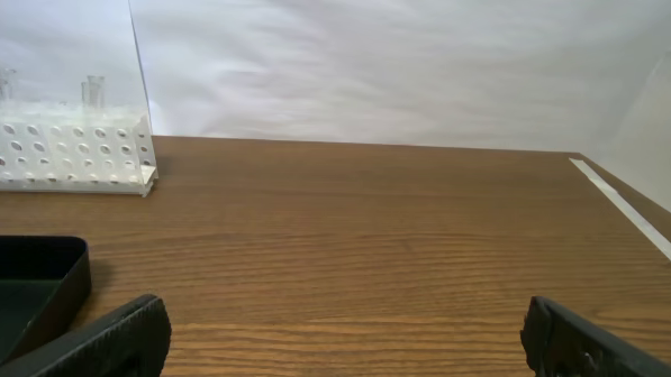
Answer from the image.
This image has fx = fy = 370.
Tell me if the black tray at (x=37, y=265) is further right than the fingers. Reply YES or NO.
NO
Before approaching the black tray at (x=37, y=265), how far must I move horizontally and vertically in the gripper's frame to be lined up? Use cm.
left by 26.6; down by 11.9
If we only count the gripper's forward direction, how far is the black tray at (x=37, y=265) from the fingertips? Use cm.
17.3
